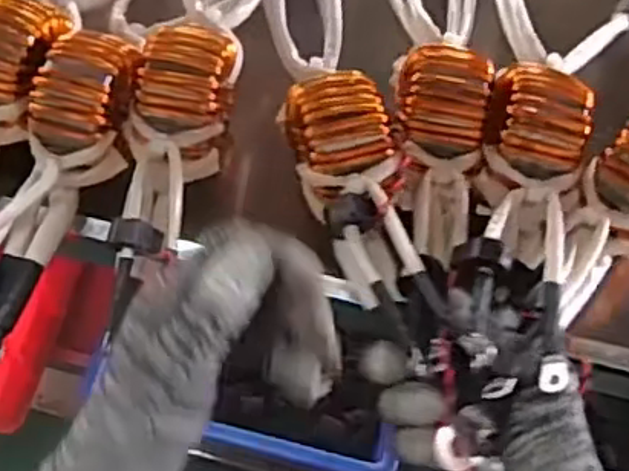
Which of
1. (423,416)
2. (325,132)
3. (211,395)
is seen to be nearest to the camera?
(211,395)

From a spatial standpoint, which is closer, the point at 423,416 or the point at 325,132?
the point at 423,416

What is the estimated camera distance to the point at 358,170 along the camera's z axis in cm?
46.0

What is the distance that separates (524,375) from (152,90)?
249mm

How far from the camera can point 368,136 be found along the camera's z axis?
1.505ft

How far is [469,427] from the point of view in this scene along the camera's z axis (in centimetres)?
41.0

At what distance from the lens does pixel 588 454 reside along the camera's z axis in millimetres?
395

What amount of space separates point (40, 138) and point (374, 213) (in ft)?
0.650

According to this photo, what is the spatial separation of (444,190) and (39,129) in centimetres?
23.1

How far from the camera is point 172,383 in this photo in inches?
12.86

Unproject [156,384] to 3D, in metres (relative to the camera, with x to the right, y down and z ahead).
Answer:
(-0.061, 0.057, 0.327)

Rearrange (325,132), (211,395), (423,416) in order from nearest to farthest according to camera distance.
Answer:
(211,395), (423,416), (325,132)

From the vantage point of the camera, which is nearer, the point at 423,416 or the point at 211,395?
the point at 211,395

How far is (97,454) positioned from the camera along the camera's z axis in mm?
338

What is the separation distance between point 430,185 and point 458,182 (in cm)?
1.5

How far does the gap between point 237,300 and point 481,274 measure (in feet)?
0.431

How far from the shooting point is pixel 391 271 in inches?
17.64

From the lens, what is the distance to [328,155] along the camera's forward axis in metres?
0.458

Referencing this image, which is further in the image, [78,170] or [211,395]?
[78,170]

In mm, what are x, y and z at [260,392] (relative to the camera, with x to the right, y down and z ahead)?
(-54, 155, 846)

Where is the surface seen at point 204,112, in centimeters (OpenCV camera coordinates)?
(-6.2, -7.0, 47.5)

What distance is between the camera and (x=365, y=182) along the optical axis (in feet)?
1.453
